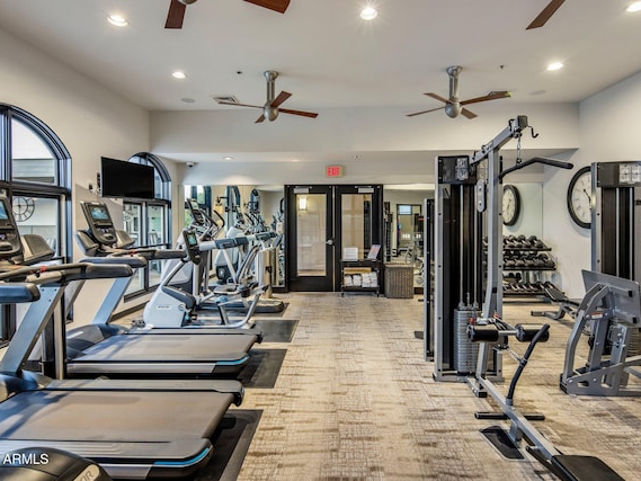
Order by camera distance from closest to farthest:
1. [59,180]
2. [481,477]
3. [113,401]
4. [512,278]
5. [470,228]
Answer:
[481,477] < [113,401] < [470,228] < [59,180] < [512,278]

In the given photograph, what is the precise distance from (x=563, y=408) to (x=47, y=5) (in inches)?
210

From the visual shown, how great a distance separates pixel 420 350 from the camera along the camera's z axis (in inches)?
171

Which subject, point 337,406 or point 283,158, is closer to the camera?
point 337,406

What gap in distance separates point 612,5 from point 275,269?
6165mm

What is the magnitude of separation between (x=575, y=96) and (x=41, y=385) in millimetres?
7197

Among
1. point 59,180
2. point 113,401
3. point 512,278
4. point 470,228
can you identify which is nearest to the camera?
point 113,401

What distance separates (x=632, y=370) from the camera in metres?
3.53

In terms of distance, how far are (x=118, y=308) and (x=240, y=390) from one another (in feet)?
12.7

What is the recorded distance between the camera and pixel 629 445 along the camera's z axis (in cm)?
247

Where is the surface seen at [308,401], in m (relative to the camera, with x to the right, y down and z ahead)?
(-0.10, 1.28, 3.13)

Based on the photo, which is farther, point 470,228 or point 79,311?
point 79,311

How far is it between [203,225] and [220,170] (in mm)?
2343

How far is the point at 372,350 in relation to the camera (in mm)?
4373

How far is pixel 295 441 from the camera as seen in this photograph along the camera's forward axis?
8.45ft

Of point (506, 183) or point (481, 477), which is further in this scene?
point (506, 183)

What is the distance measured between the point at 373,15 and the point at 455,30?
34.2 inches

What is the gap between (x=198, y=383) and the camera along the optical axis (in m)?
2.97

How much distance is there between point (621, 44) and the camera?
409 cm

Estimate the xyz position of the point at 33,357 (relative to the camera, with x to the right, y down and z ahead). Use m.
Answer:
(-2.39, 0.97, 3.31)

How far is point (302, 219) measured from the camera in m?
8.04

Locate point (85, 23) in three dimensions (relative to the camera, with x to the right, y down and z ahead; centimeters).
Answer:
(-218, -202, 368)

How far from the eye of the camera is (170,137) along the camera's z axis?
21.3 feet
